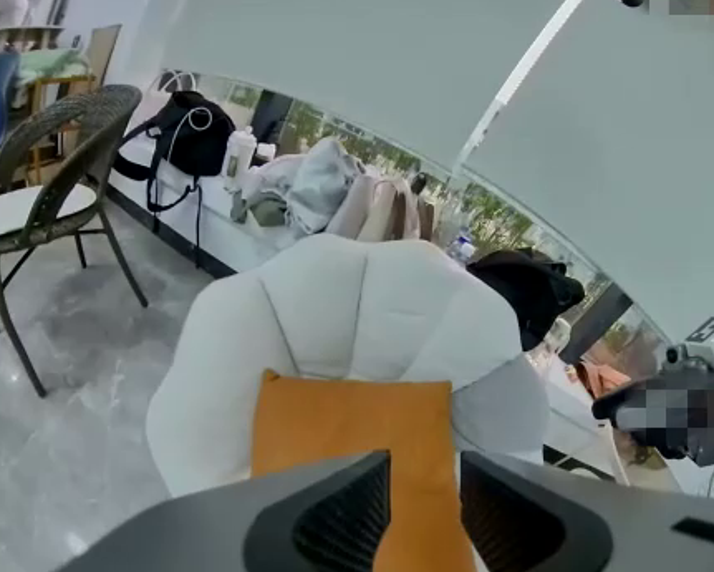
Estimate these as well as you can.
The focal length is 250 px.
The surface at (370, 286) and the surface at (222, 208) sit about 66.8cm from each other.
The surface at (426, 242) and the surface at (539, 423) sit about 56.1cm from each other.
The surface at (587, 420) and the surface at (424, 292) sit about 86.4cm from each other.
